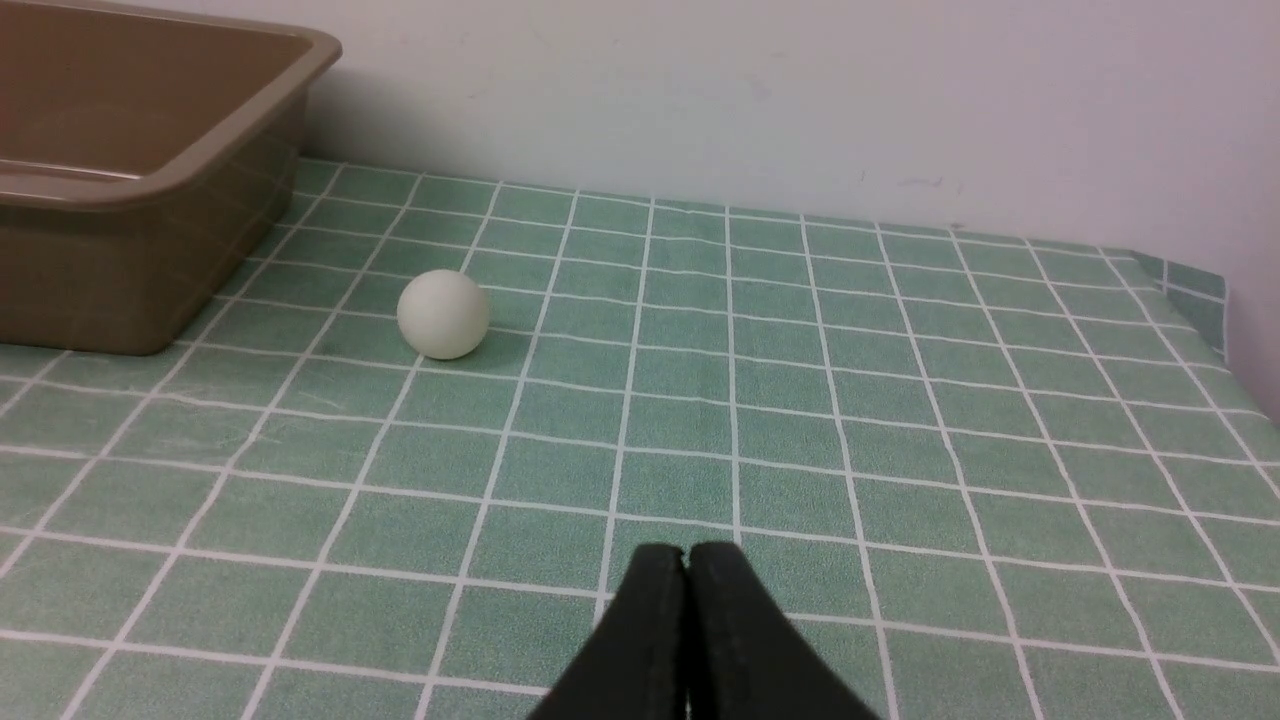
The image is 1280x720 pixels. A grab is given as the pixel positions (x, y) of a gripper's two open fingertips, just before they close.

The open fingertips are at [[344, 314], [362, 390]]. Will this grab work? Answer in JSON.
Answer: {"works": false, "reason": "misses"}

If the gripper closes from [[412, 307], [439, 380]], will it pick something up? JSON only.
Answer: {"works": true}

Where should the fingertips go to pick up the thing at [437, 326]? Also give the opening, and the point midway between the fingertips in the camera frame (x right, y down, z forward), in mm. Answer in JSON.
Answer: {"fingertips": [[371, 340], [514, 334]], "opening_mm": 63, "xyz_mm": [-98, -18, 415]}

